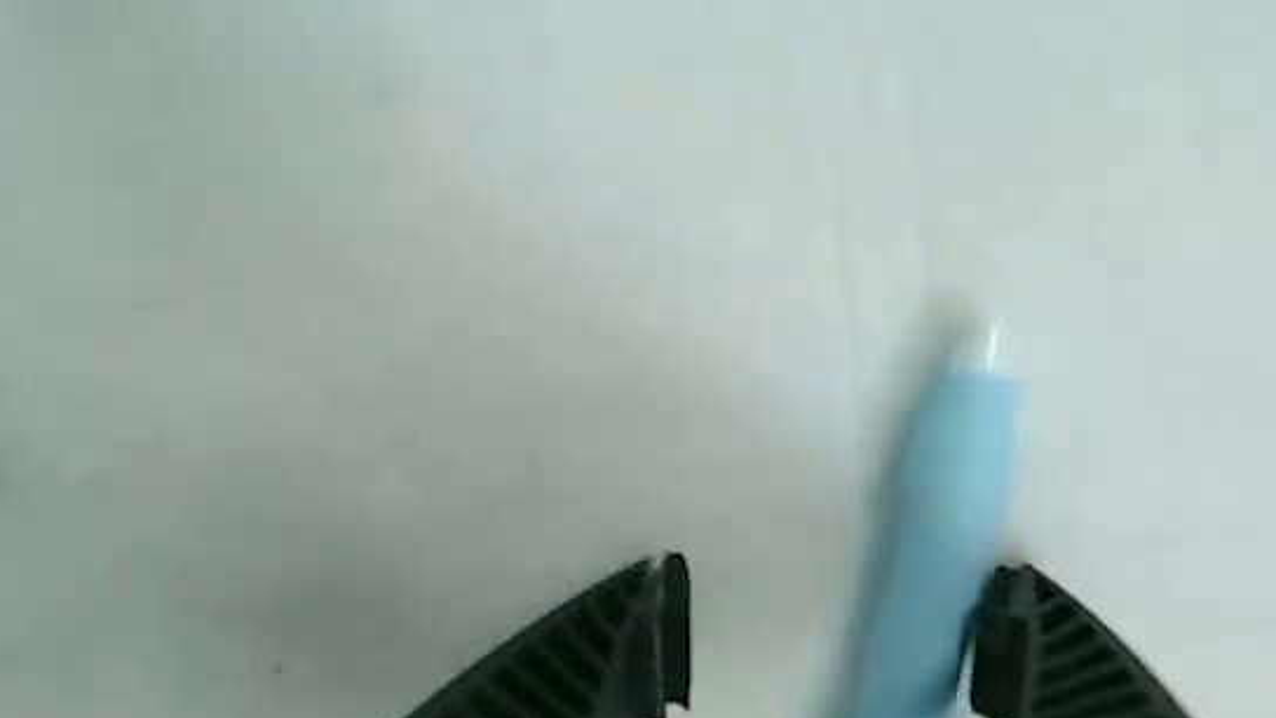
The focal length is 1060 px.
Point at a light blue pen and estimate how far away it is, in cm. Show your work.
Pixel: (953, 482)
Edges: (864, 662), (958, 682)
Size in pixels = √((958 - 864)² + (682 - 662)²) = 96 px
Physical size ≈ 1.2 cm
Depth = focal length × physical size / size in pixels = 1060 × 1.2 / 96 = 13.2 cm
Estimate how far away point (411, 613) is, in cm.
13.3
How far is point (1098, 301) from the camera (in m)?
0.119
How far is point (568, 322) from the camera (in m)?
0.122
